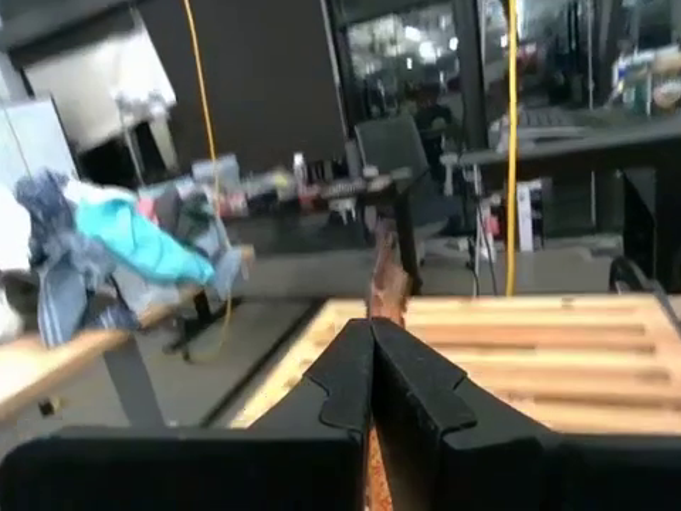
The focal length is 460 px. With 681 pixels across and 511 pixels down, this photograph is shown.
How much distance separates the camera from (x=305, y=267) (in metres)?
3.742

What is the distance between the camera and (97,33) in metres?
3.567

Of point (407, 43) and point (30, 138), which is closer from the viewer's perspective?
point (407, 43)

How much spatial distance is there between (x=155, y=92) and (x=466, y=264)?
2.730 metres

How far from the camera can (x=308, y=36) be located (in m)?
2.994

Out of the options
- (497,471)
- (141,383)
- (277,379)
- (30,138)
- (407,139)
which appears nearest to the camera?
(497,471)

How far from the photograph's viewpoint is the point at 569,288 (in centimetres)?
244.1

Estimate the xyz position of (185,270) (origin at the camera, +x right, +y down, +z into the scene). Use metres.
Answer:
(-0.420, 0.040, 1.216)

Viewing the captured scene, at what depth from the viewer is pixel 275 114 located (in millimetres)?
3161

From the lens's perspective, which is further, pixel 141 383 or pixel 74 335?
pixel 141 383

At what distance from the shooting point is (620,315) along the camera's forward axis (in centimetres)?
32.0

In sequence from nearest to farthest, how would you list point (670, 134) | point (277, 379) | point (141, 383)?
point (277, 379) < point (670, 134) < point (141, 383)

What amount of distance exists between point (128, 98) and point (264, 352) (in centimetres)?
254.3

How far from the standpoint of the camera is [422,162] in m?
2.861

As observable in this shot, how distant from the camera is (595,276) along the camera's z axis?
254.2cm

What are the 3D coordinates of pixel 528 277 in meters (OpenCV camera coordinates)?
(1.068, 0.127, 2.676)

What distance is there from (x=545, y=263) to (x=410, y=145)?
107.7 cm

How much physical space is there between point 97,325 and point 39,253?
231mm

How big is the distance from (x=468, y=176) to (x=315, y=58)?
7.564ft

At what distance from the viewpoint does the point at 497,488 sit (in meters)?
0.043

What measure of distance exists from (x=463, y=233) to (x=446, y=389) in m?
3.051

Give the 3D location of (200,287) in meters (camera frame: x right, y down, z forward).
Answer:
(-0.398, 0.091, 1.283)

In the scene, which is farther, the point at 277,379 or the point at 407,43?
the point at 407,43
